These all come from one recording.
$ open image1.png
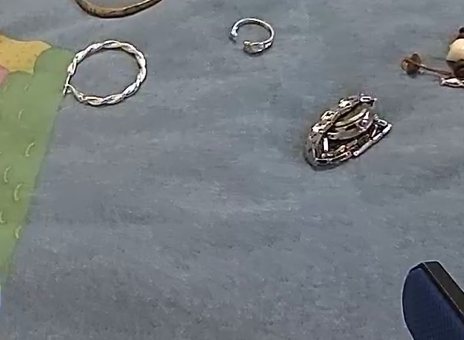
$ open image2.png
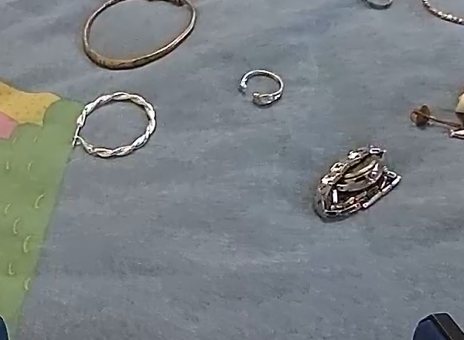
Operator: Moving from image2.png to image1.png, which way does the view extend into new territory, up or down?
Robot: down
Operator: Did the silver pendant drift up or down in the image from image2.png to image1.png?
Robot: up
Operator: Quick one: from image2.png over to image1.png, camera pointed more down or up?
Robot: down
